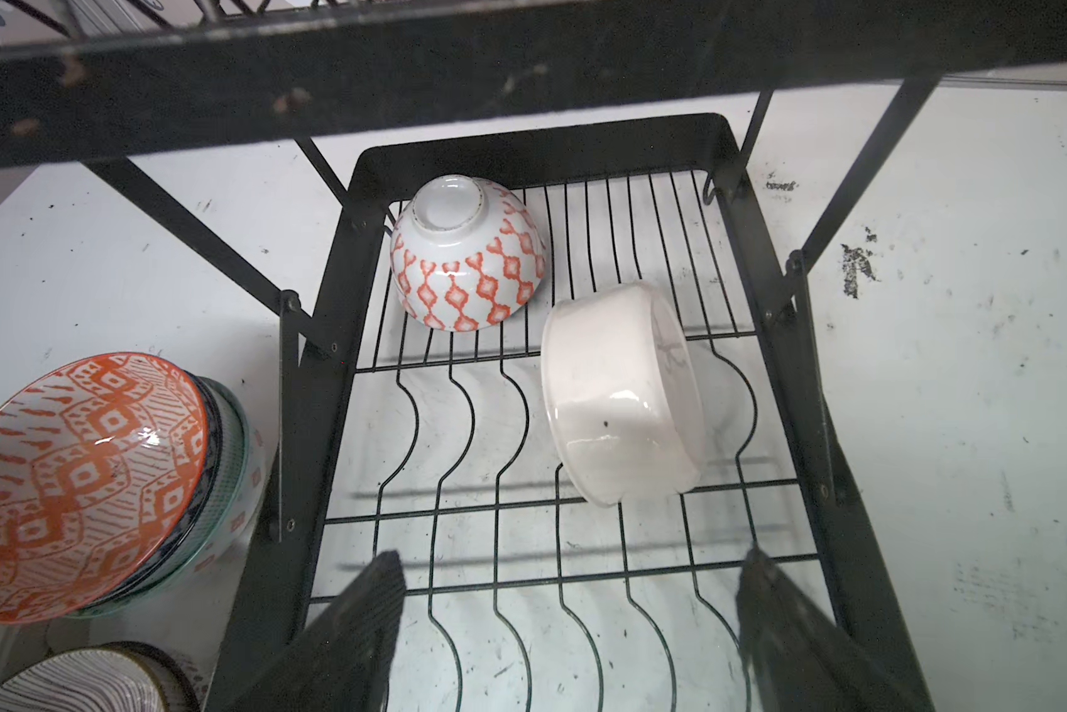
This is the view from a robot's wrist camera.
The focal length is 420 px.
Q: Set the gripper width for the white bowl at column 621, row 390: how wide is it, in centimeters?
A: 7.3cm.
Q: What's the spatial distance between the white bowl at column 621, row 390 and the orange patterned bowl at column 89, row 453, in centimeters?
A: 30.8cm.
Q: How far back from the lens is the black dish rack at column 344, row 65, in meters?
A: 0.067m.
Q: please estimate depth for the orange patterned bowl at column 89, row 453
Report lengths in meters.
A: 0.243m.
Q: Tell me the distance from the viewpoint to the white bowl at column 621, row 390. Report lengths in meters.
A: 0.183m.
